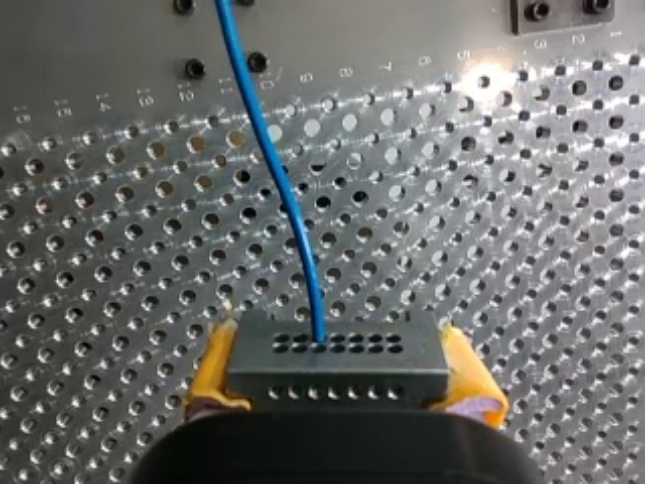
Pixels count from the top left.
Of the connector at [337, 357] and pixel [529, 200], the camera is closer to the connector at [337, 357].
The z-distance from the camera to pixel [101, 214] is 31.4 cm.
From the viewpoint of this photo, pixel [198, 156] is 31.1 cm away.
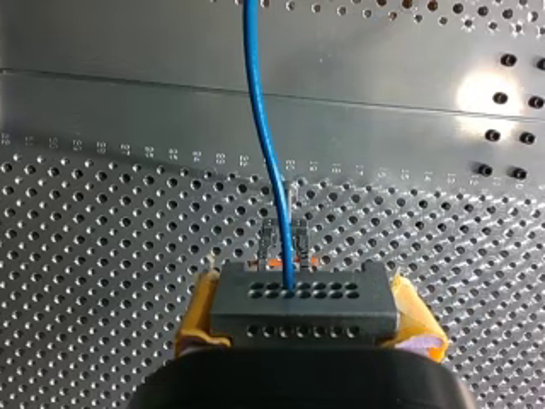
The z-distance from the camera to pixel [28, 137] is 44.1 cm.
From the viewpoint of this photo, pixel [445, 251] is 45.7 cm away.
